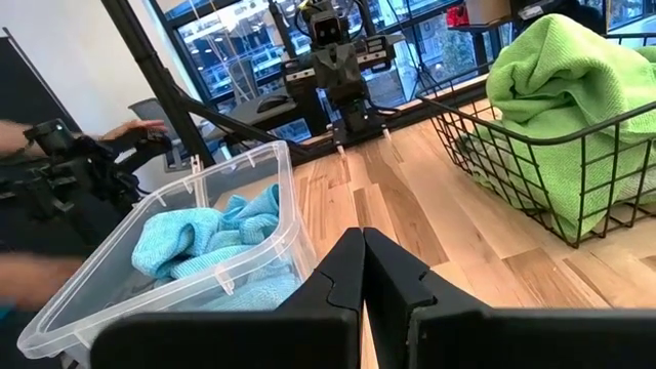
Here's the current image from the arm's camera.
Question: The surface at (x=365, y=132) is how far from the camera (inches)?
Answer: around 28.9 in

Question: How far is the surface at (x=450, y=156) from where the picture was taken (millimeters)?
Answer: around 534 mm

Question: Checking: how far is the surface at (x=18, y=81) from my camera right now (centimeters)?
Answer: around 198.3 cm

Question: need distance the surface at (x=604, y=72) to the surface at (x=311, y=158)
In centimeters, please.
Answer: around 56.1 cm

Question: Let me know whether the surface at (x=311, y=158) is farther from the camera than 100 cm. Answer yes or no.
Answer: no

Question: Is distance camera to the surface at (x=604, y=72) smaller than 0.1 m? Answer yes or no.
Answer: no

